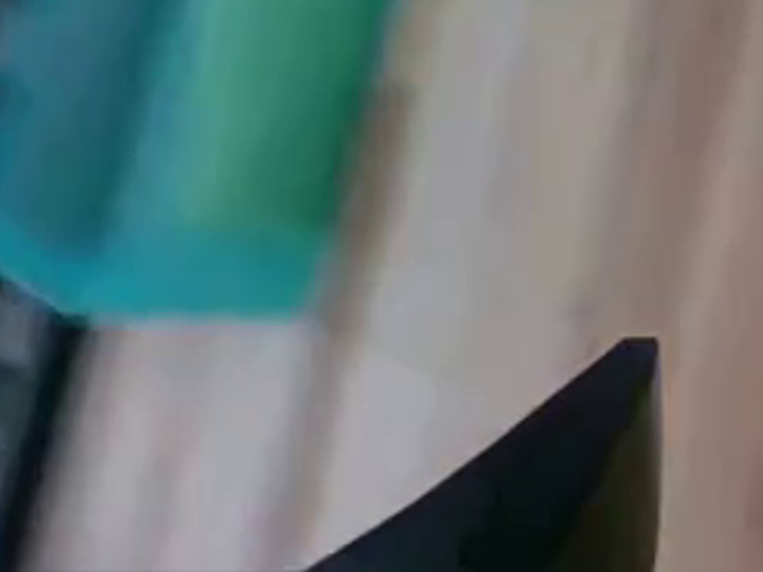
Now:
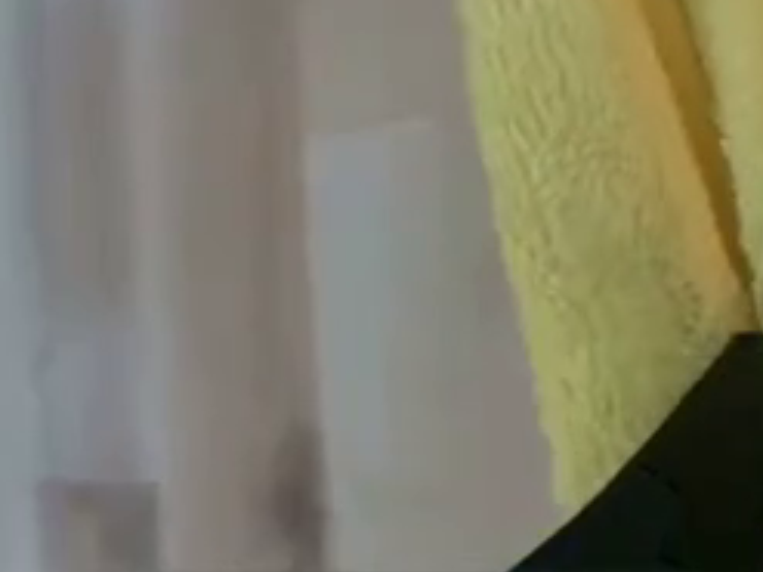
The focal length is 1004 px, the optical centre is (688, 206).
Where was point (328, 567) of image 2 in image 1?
out of view
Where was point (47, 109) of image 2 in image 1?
[648, 112]
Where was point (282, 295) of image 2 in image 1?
out of view
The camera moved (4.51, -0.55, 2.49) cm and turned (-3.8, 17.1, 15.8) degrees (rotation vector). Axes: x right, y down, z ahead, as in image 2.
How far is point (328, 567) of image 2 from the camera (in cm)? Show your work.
Same point in image 1: out of view, so can't triangulate
Estimated depth ~ 17.4 cm
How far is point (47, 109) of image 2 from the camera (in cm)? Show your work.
Same point in image 1: (648, 112)
Lens distortion: small
With the camera's turn undone = (648, 112) rotated by (3.8, -17.1, -15.8) degrees = (301, 95)
Disparity in x = 301 - 47 = 254 px
Pixels from centre = 301 - 688 = -387 px
Depth = (focal length * move right - pixels from centre * move ahead) / disparity = (1004 * 4.51 - (-387) * 2.49) / 254 = (4528.04 - (-963.63)) / 254 = 5491.67 / 254 = 21.6 cm
